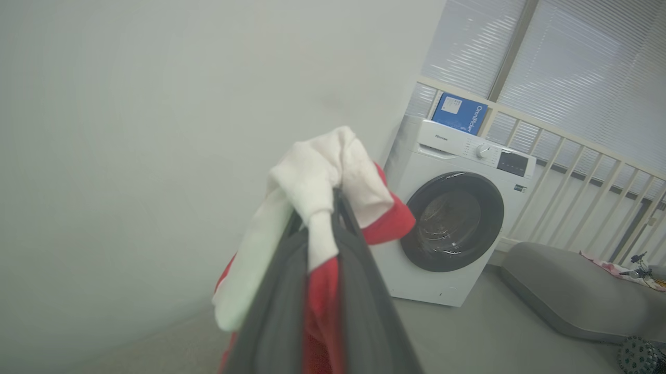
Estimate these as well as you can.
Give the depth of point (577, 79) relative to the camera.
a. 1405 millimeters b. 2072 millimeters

a

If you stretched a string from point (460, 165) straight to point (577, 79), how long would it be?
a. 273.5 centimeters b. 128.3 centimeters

b

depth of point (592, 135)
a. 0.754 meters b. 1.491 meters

b

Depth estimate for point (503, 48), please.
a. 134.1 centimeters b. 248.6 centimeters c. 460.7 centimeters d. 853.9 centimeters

a

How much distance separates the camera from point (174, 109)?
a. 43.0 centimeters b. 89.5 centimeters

a

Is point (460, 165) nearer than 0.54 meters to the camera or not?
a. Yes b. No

b

